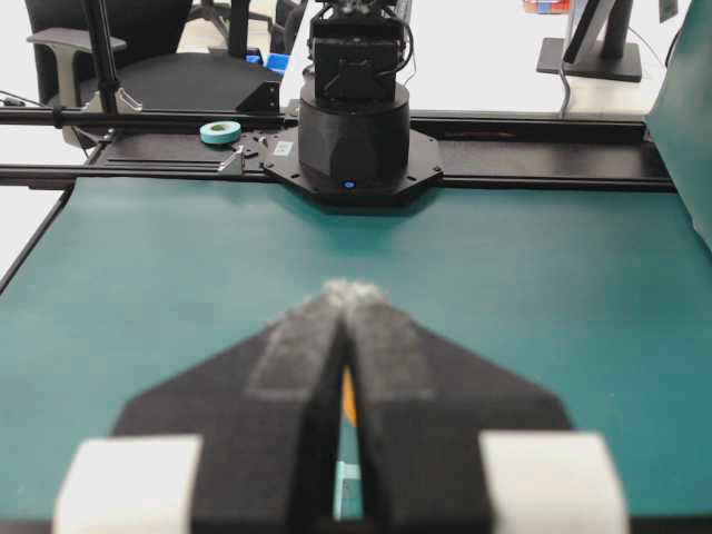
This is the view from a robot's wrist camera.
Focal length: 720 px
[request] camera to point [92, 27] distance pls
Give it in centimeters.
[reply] Estimated at 89.2 cm.
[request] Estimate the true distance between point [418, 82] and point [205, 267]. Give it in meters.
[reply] My estimate is 0.583 m.
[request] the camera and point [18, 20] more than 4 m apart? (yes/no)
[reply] No.
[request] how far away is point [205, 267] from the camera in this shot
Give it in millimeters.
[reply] 667 mm.
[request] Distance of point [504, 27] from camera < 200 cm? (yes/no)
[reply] Yes.
